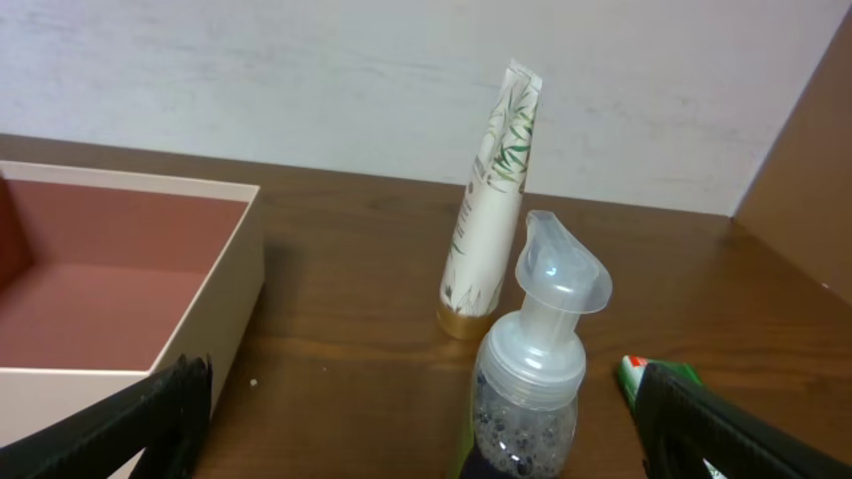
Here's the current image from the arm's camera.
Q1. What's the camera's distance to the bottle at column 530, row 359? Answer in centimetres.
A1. 16.6 centimetres

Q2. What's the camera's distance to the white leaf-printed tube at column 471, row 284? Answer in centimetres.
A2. 32.6 centimetres

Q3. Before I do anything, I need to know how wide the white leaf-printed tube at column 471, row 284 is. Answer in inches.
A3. 1.6 inches

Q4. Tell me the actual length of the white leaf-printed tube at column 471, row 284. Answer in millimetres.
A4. 206 millimetres

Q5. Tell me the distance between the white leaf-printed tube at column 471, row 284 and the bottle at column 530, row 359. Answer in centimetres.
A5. 16.1 centimetres

